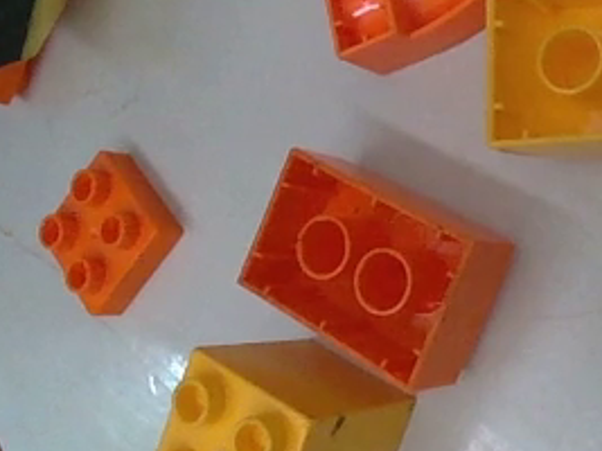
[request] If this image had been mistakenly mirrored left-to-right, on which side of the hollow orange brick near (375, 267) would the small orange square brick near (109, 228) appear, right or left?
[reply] right
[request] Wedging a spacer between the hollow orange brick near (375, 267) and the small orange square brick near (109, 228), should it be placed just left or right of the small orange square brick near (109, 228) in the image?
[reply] right
